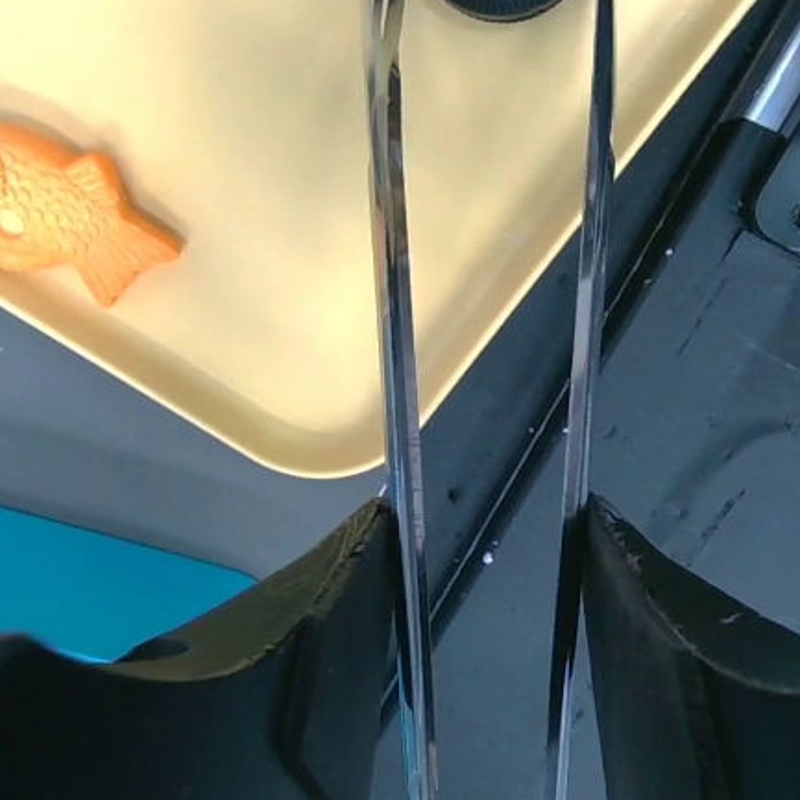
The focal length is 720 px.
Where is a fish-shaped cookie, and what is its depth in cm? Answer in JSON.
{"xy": [39, 206], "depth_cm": 17.8}
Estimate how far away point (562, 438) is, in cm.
22.4
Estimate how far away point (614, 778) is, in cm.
10.9
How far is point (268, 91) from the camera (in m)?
0.182
